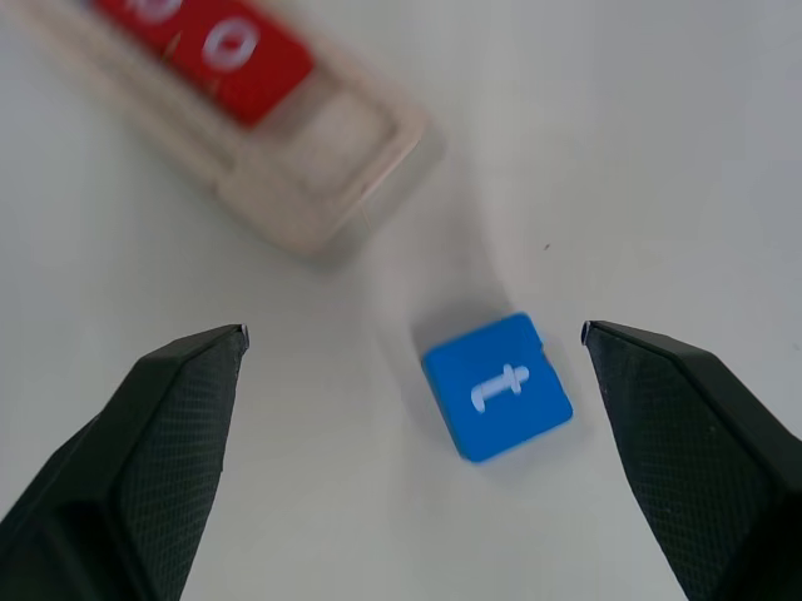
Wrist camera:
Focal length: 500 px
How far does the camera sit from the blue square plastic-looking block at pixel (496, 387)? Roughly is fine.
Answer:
13 centimetres
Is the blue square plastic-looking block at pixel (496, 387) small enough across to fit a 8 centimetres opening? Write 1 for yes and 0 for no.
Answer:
1
